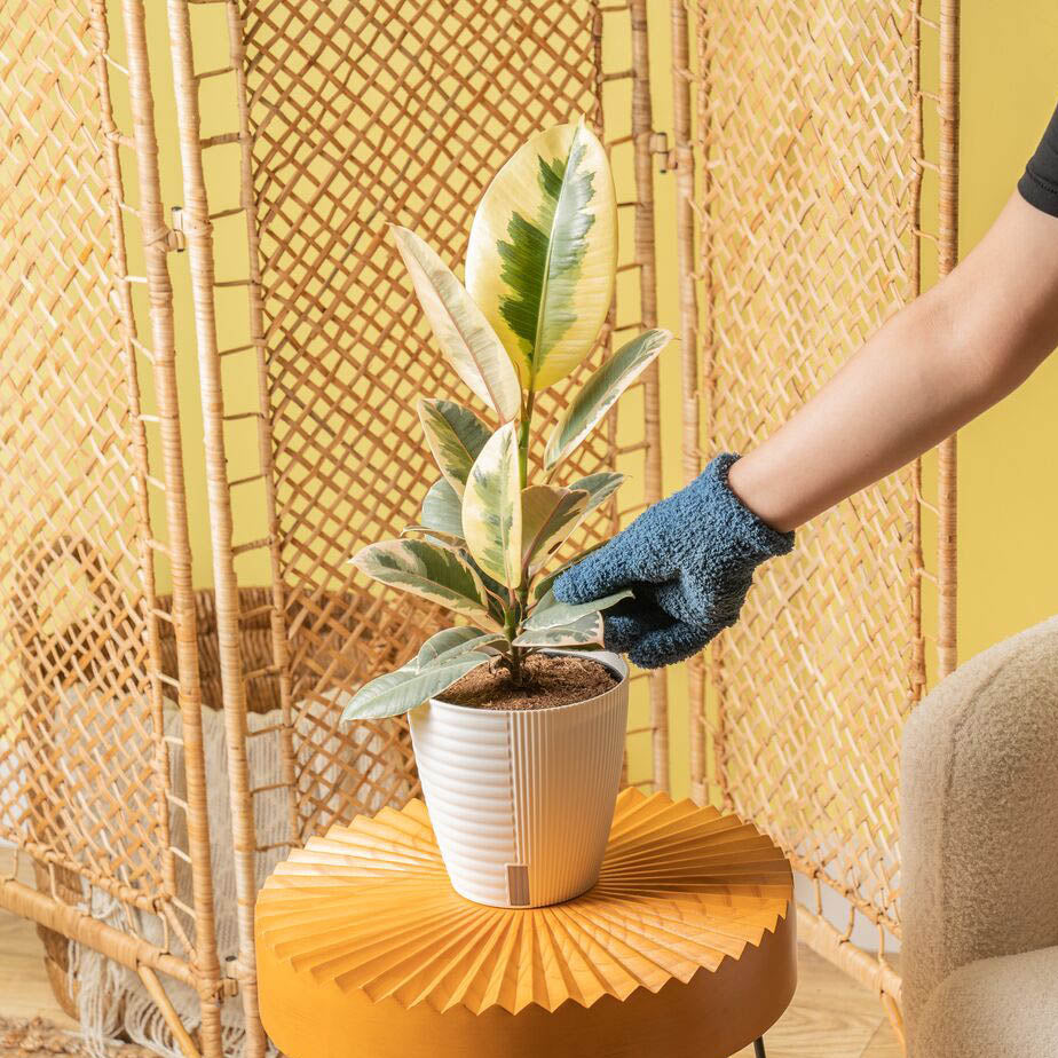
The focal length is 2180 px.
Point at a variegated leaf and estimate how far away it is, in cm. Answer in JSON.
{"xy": [546, 251], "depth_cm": 142.6}
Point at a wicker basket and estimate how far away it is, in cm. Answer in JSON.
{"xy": [212, 701], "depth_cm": 233.7}
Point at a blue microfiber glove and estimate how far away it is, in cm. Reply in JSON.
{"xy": [678, 569], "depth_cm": 142.4}
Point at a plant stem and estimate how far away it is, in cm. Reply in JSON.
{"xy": [524, 482], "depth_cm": 148.7}
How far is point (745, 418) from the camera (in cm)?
202.3
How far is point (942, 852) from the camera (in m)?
1.472
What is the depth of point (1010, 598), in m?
2.167
